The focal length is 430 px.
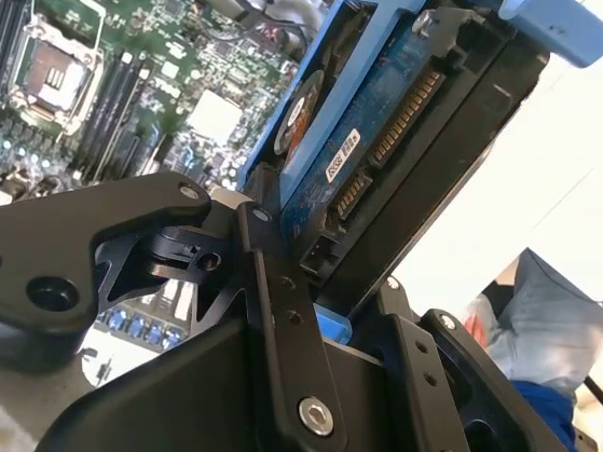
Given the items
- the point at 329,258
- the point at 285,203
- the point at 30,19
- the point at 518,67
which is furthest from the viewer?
the point at 30,19

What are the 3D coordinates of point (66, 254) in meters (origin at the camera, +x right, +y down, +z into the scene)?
(-0.041, 0.005, 0.073)

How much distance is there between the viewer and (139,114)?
0.45 m

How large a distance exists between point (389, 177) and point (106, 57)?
0.42m

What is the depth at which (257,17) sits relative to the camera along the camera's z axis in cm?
41.6

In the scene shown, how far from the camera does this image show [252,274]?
9.1 centimetres

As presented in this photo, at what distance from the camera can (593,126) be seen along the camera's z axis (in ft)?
1.69

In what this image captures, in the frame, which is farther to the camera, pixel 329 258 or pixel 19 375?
pixel 329 258

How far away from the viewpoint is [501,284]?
47.31 inches

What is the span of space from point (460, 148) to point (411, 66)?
0.075 ft

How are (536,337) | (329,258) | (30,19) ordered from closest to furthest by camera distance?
(329,258) → (30,19) → (536,337)

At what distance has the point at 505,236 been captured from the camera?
1.948 ft

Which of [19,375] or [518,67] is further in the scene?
[518,67]

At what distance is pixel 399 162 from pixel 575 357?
1.21 meters

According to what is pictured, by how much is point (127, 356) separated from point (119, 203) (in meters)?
0.63

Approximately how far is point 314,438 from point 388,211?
0.190 feet

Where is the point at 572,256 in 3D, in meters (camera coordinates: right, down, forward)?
(0.463, 0.052, 0.737)

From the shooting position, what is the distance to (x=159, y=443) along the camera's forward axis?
58 mm

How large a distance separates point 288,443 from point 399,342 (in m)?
0.04

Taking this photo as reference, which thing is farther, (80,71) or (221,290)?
(80,71)

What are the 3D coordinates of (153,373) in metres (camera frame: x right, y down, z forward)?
(-0.023, 0.023, 0.067)

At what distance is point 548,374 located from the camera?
104.7 cm

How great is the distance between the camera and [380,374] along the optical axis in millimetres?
93
